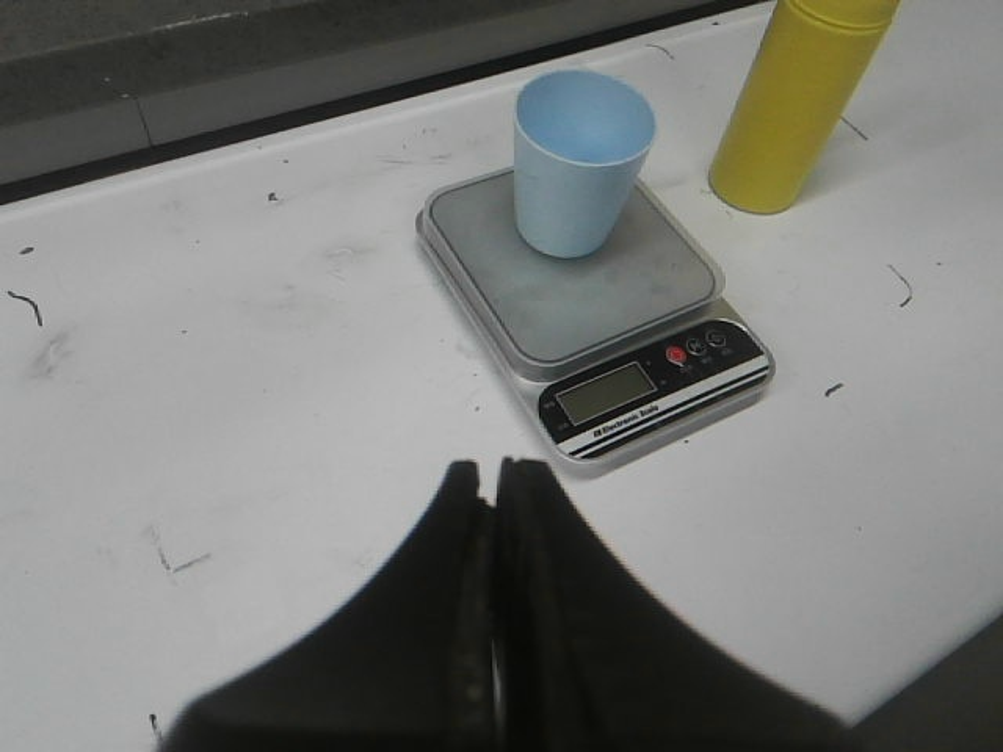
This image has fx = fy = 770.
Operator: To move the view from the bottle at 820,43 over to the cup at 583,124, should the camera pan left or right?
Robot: Left.
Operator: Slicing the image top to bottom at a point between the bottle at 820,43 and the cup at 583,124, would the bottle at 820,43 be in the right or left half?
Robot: Right.
